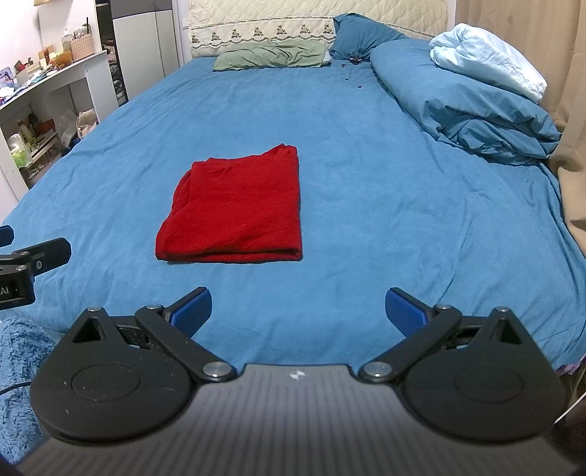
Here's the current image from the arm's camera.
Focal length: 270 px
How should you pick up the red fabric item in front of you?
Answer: Pinch a fold and lift gently
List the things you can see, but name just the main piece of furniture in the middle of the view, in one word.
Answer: Bed
Judging by depth only, is point (136, 113) nearer to the viewer than the blue bed sheet at (366, 201)? Answer yes or no.
Answer: no
So how far is the blue bedsheet at (366, 183) from point (136, 113) in cm? Roughly is fine.
Answer: 101
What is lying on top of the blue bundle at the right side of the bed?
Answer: A folded white cloth
